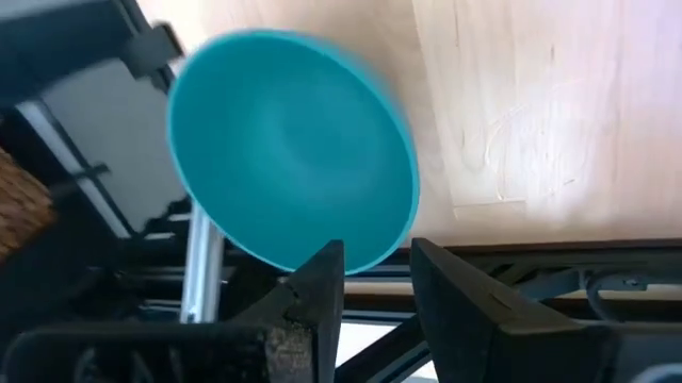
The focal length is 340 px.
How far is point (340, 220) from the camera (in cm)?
23.6
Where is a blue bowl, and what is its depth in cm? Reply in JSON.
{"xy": [292, 148], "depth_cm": 25.2}
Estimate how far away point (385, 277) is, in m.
0.286
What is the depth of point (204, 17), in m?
0.232
